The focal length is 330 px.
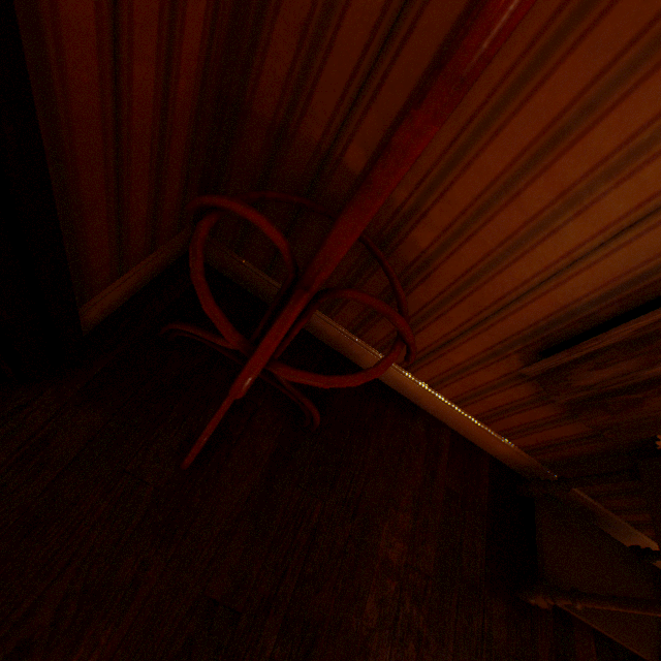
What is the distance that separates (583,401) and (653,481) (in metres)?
0.39

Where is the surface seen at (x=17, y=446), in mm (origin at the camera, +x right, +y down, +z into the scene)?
(-916, 340, 966)

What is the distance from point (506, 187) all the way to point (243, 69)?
2.74 ft

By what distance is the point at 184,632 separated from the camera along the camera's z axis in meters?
0.94

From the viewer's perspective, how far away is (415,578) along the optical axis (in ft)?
4.32

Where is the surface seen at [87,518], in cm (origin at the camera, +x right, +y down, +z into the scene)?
(-71, 55, 96)

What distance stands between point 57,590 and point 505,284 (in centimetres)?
159

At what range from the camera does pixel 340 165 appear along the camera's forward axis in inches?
41.7

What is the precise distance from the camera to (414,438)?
166cm

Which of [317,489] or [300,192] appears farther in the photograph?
[317,489]

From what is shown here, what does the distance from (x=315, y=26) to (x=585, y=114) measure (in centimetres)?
69

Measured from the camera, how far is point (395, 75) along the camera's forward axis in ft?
2.80

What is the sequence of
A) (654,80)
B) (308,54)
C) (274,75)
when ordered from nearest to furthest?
(654,80), (308,54), (274,75)

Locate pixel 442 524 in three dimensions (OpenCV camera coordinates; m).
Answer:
(0.51, 0.87, 1.49)

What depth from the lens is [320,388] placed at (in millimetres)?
1542

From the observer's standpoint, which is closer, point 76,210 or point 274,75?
point 76,210

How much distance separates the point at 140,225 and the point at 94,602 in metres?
1.10

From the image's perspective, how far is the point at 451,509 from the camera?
1.55 metres

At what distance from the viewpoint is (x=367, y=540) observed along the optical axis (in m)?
1.30

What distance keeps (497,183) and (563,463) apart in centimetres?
151

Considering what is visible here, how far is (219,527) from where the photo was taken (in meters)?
1.10

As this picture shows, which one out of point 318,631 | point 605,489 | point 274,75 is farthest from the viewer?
point 605,489

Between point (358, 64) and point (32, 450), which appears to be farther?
point (32, 450)
